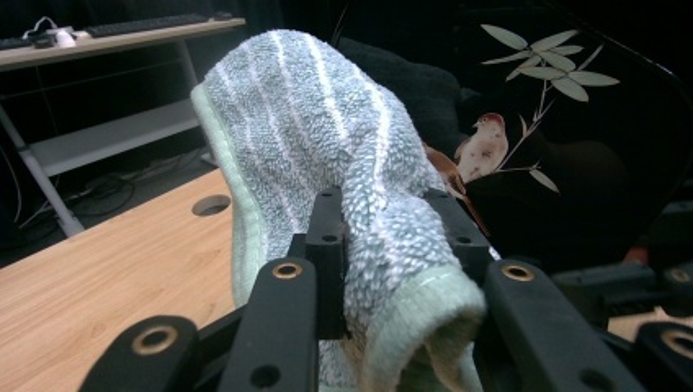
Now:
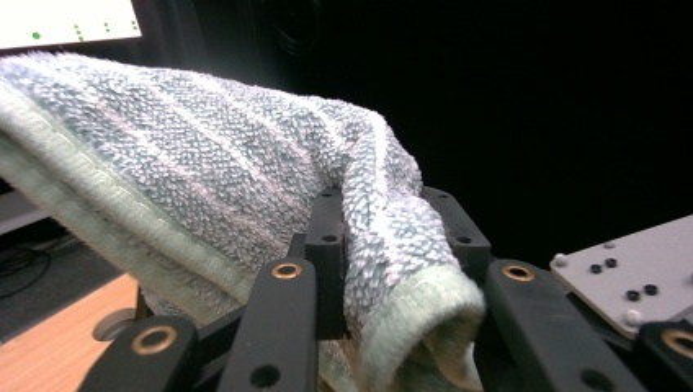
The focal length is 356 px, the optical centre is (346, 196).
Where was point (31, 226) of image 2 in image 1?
[119, 157]
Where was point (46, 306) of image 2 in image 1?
hidden
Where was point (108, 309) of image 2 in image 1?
[202, 195]
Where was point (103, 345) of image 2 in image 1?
[201, 219]
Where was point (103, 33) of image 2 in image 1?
out of view
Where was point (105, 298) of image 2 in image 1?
[199, 187]
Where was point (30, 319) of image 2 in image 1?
hidden
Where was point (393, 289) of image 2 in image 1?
moved
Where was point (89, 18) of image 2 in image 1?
out of view
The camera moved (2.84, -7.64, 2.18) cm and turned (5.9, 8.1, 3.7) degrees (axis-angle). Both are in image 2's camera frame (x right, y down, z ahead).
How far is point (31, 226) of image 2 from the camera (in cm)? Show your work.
Same point in image 1: (119, 157)
Lens distortion: small
Corrected for the turn = (119, 157) rotated by (-5.9, -8.1, -3.7) degrees = (41, 210)
Parallax in y = 210 - 226 = -16 px
Pixels from centre = 210 - 196 = 14 px
Depth = (focal length · move down - pixels from centre · move ahead) / parallax = (356 · (-7.64) - 14 · 2.18) / (-16) = (-2719.84 - 30.52) / (-16) = -2750.36 / (-16) = 171.9 cm
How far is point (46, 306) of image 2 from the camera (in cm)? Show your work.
Same point in image 1: hidden, so can't triangulate
Estimated depth ≈ 135.8 cm
